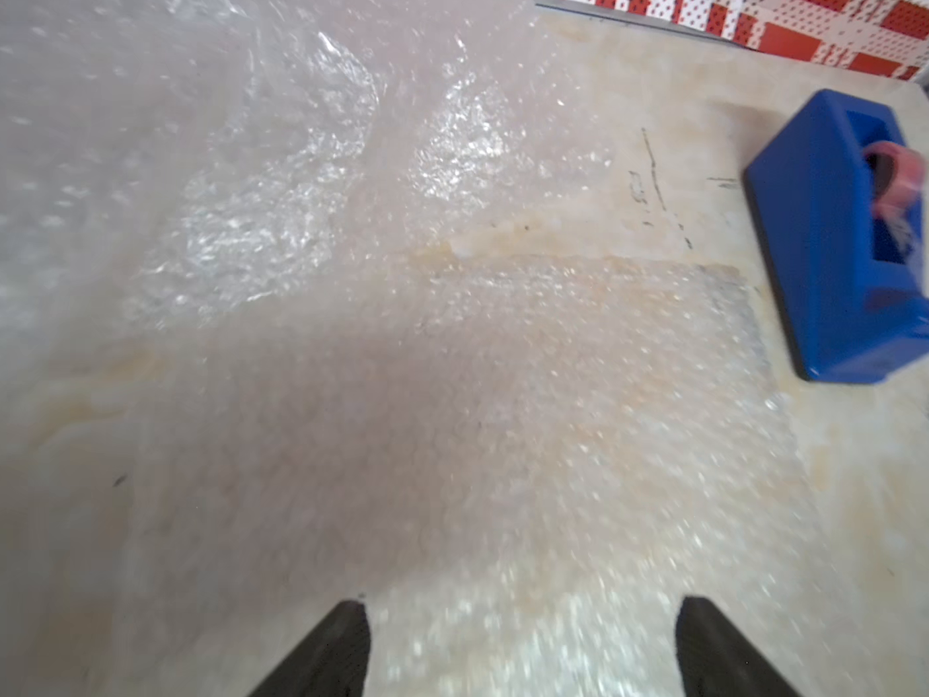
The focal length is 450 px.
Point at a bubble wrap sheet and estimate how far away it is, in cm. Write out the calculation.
Pixel: (494, 448)
Edges: (135, 512), (814, 512)
Size in pixels = 814 − 135 = 679 px
True size ≈ 30.3 cm
Depth = focal length × true size / size in pixels = 450 × 30.3 / 679 = 20.1 cm
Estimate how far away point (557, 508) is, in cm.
19.7
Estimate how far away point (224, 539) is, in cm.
16.0
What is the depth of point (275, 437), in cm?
17.5
